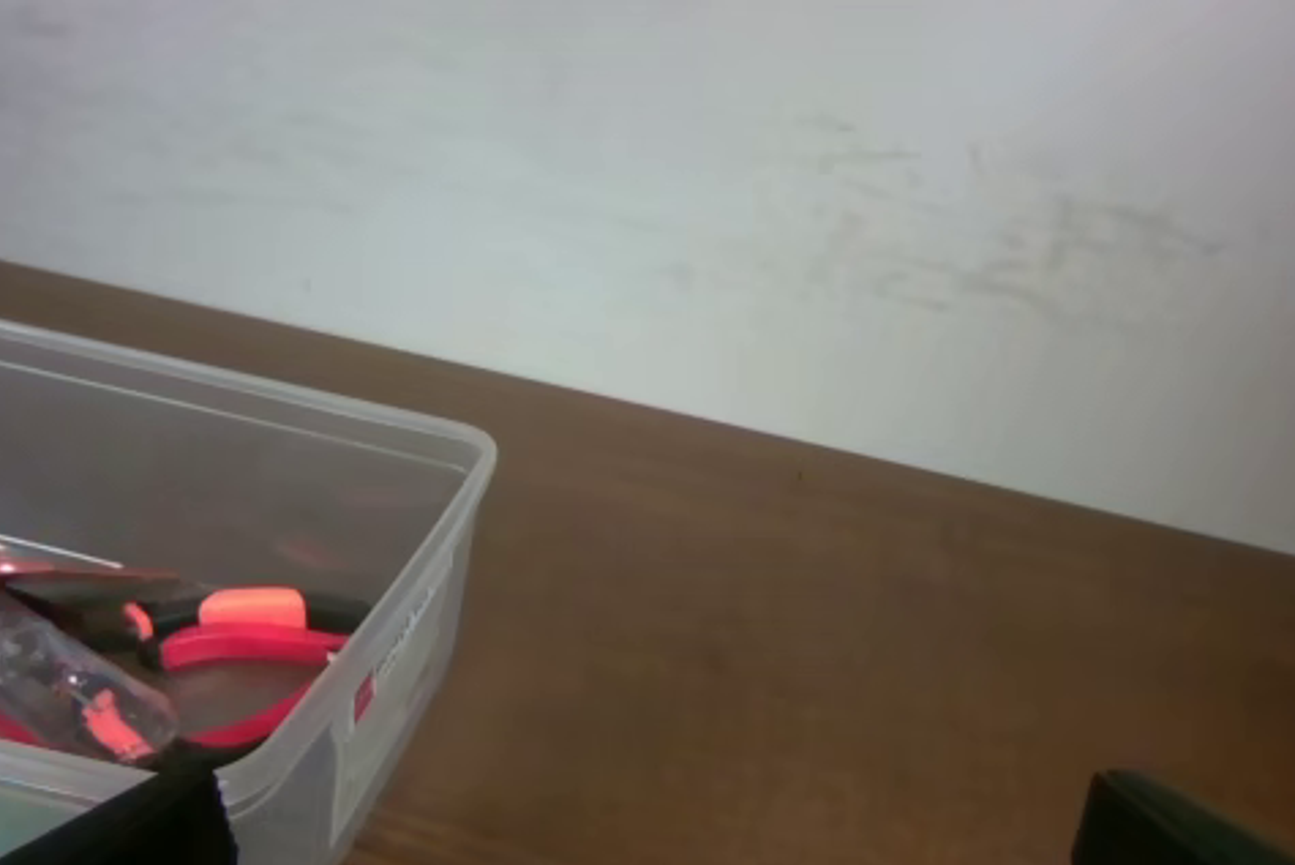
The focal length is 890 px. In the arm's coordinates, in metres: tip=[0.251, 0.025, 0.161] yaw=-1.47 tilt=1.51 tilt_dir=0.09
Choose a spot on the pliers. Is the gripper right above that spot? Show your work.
Pliers: pixel (235, 642)
Where the gripper would land: below the image
Gap right in the image ≈ -0.134 m
Gap up in the image ≈ 0.200 m
Image right, in the arm's axes = (cos(yaw), sin(yaw)) = (cos(-1.47), sin(-1.47)) = (0.101, -0.995)
Image up, in the arm's axes = (-sin(yaw), cos(yaw)) = (0.995, 0.101)
Move = gap right · image right + gap up · image up = -0.134 · (0.101, -0.995) + 0.200 · (0.995, 0.101) = (0.185, 0.154) m
Goal = tip + move = (0.251, 0.025) + (0.185, 0.154) = (0.436, 0.179) m
Length of the move = √(0.185² + 0.154²) = 0.241 m
Lined up (within 0.02 m)? 0.241 ≥ 0.02, so no
